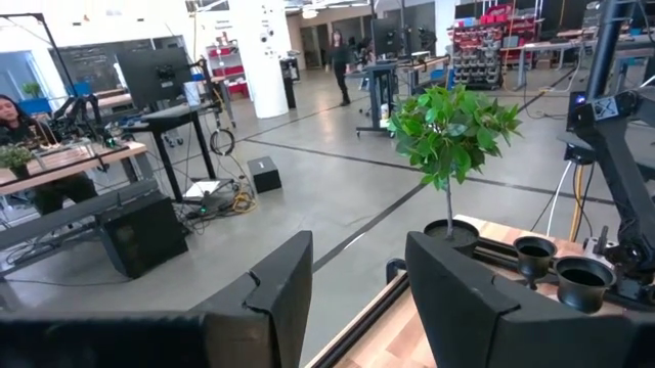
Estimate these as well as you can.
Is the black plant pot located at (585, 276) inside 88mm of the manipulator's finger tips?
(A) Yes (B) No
(B)

